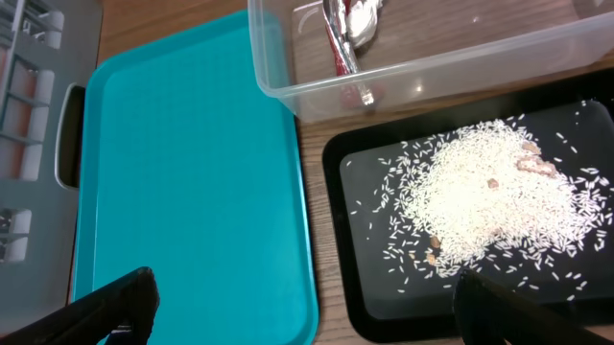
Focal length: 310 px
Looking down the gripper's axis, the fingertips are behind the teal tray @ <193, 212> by 24.3cm.
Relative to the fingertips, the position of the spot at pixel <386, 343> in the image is lower.
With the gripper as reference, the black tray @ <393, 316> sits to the right.
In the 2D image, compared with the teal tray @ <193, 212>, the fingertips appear lower.
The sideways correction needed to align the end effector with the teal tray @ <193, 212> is 13.3cm left.
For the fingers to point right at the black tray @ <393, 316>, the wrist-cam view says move down.
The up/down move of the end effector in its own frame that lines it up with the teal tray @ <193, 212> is 12.6cm down.
